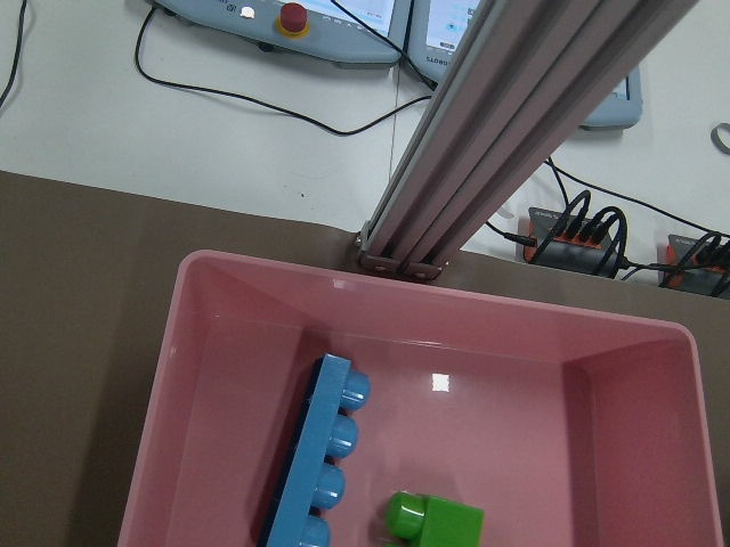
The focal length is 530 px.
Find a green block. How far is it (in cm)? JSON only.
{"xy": [429, 521], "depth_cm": 33.5}
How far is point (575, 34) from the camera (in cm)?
20.4
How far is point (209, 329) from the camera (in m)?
0.380
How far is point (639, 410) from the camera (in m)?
0.377
